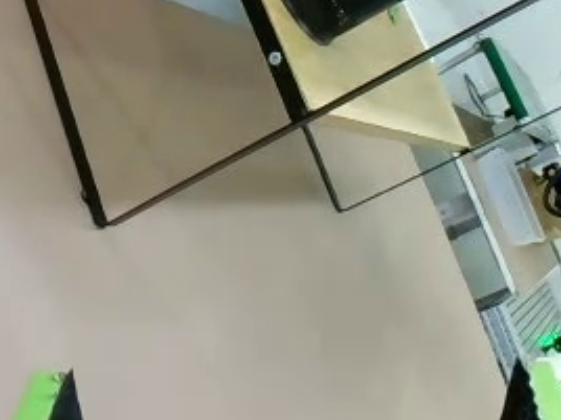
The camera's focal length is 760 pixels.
- the point at <174, 331> or the point at <463, 184> in front: point at <174, 331>
- distance from the point at <189, 287> to the point at <210, 287> (millimeters): 27
- nearer the camera, the point at <189, 287> or the point at <541, 199>: point at <189, 287>
- the point at <216, 339> z-depth (millimeters): 533
- depth of the point at <210, 287> (millimeters): 554
